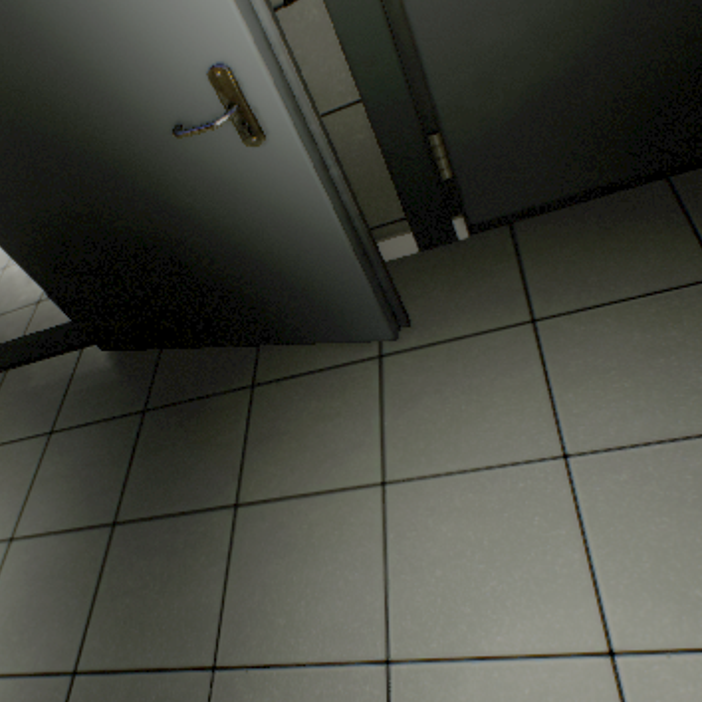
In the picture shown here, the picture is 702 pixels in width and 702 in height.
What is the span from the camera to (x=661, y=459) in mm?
1679

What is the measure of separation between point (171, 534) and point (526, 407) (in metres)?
1.20

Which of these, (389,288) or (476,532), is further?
(389,288)

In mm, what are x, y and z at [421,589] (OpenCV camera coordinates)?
(173, 622, 1656)

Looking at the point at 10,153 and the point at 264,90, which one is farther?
the point at 10,153

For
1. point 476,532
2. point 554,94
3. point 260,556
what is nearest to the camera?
point 476,532

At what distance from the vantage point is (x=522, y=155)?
7.28ft

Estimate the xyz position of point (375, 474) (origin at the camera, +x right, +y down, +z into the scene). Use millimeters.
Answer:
(64, 378, 1927)

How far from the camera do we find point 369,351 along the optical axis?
226 cm

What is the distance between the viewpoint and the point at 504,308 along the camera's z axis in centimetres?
217

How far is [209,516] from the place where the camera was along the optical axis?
204cm

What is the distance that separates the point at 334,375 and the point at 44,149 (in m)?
1.19

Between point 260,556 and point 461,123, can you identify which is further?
point 461,123

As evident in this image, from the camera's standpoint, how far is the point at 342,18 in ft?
6.12

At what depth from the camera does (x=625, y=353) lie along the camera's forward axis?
191 centimetres

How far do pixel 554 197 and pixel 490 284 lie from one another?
0.39 m

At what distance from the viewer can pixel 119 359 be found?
2.78 meters

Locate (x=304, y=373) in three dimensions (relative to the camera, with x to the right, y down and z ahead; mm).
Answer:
(-181, 87, 2307)

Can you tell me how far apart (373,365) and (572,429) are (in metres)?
0.68

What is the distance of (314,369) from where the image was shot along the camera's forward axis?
7.55ft

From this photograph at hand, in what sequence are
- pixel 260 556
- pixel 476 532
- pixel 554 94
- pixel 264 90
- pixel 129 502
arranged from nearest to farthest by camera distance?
pixel 264 90
pixel 476 532
pixel 260 556
pixel 554 94
pixel 129 502

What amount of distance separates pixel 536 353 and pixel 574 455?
0.37 m

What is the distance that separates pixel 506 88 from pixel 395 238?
639mm
